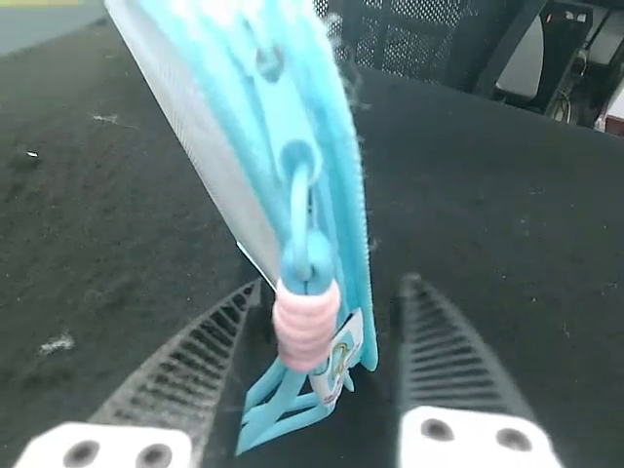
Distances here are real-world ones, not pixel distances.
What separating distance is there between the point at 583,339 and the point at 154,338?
0.239 meters

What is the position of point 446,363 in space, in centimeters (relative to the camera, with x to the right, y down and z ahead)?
(2.9, 2.8, 9.3)

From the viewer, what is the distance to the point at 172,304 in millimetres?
259

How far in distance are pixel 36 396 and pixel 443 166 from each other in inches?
11.90

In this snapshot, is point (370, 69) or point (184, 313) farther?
point (370, 69)

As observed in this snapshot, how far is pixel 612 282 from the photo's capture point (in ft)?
0.895

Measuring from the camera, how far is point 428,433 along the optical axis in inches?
3.05

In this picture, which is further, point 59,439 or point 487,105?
point 487,105

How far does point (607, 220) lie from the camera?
0.307 metres

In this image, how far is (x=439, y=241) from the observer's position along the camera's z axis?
0.965ft

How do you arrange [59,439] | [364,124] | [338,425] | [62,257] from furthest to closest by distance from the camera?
[364,124], [62,257], [338,425], [59,439]

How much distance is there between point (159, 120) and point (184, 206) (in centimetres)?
11.1

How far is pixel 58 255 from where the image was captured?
11.15 inches

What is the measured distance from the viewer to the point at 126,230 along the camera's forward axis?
0.298 metres

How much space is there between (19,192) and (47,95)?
13.4 centimetres

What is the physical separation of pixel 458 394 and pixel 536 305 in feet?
0.682

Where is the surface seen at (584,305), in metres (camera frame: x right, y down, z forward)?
(0.164, 0.045, 0.262)

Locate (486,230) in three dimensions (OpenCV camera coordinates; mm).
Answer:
(122, 1, 301)

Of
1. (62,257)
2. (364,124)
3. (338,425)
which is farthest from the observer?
(364,124)

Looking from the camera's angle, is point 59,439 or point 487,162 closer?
point 59,439

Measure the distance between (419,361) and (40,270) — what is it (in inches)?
10.30

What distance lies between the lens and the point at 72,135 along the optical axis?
36.9cm

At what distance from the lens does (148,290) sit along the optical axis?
266mm
